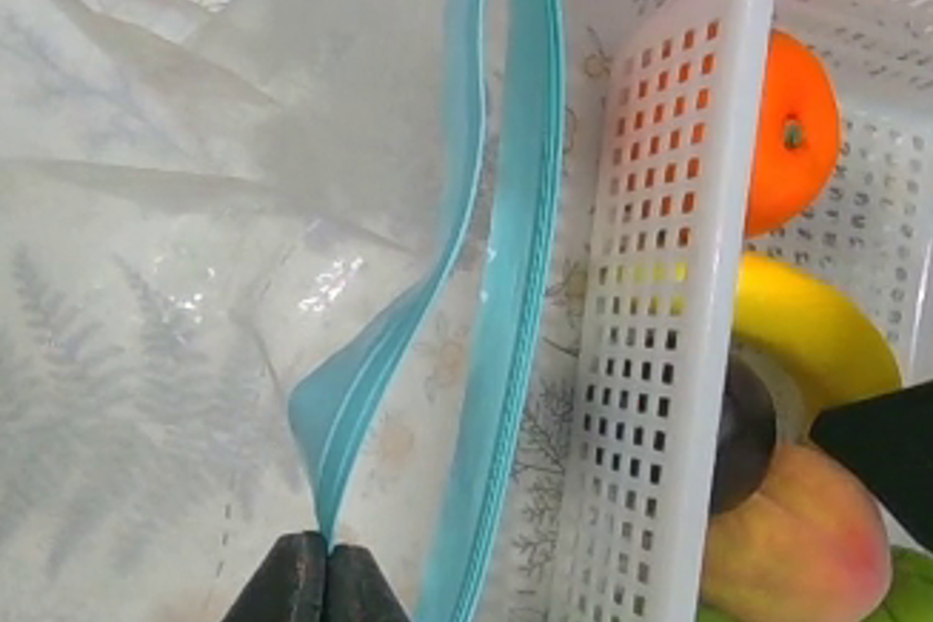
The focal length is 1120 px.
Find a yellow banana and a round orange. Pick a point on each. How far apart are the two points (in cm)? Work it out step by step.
Yellow banana: at (797, 320), depth ~ 40.7 cm
Round orange: at (797, 129), depth ~ 37.5 cm
Gap across the image ~ 6.3 cm
Depth gap = 40.7 - 37.5 = 3.2 cm
Total distance = sqrt(gap across the image**2 + depth gap**2) = sqrt(6.3**2 + 3.2**2) = 7.1 cm
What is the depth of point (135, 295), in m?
0.344
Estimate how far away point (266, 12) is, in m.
0.350
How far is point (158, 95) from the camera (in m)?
0.339
